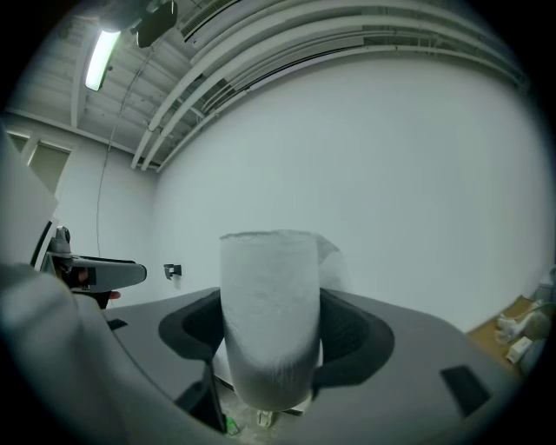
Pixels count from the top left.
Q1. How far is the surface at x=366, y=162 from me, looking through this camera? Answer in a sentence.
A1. The depth is 48.2 centimetres.

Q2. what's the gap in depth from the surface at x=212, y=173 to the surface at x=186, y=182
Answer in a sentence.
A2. It's 18.2 centimetres farther away.

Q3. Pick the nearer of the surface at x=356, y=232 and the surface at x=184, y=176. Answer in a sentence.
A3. Pretty sure it's the surface at x=356, y=232.

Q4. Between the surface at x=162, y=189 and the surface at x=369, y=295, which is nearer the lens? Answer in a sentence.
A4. It looks like the surface at x=369, y=295 is nearer.

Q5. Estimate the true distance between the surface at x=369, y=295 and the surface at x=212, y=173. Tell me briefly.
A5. Just about 119.9 centimetres.

